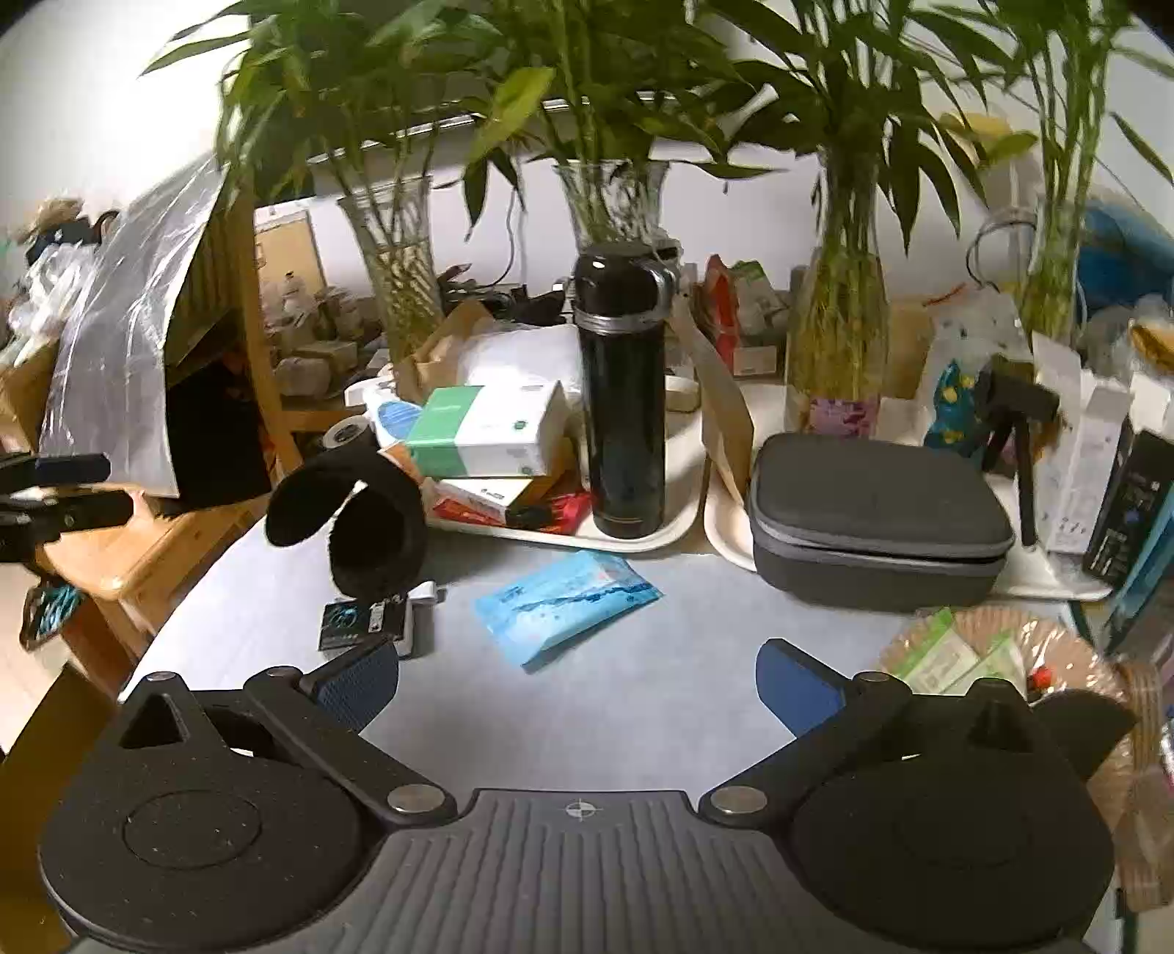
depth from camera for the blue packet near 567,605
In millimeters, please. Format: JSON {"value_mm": 403}
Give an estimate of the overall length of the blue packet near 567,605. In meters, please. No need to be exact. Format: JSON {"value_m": 0.12}
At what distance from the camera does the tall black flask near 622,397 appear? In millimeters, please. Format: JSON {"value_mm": 391}
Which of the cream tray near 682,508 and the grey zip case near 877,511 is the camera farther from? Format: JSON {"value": "cream tray"}
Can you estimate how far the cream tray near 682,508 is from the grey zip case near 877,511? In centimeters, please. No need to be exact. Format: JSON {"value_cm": 18}
